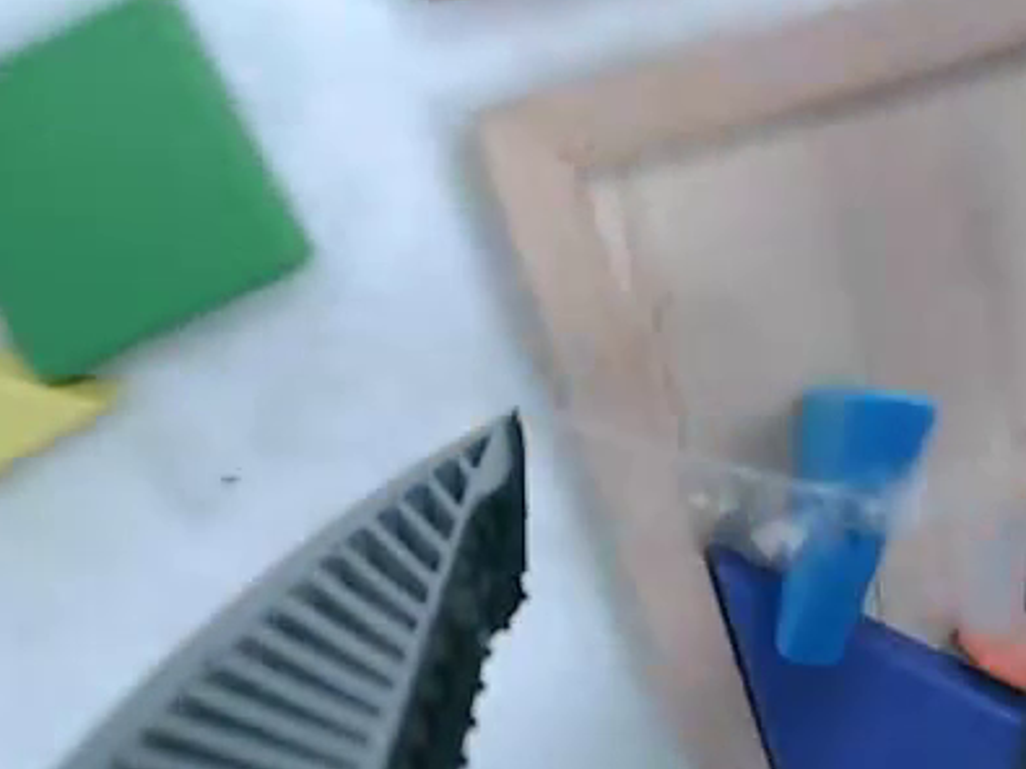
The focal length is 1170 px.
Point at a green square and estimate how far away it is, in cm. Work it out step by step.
Location: (102, 185)
Edges: (29, 48), (171, 325)
Size in the image = sqrt((171 - 29)**2 + (325 - 48)**2) = 311 px
Actual size ~ 3.5 cm
Distance from the camera = focal length * actual size / size in the image = 1170 * 3.5 / 311 = 13.2 cm
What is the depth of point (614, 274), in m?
0.146
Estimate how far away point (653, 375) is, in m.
0.149
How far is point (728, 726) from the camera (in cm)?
16.1
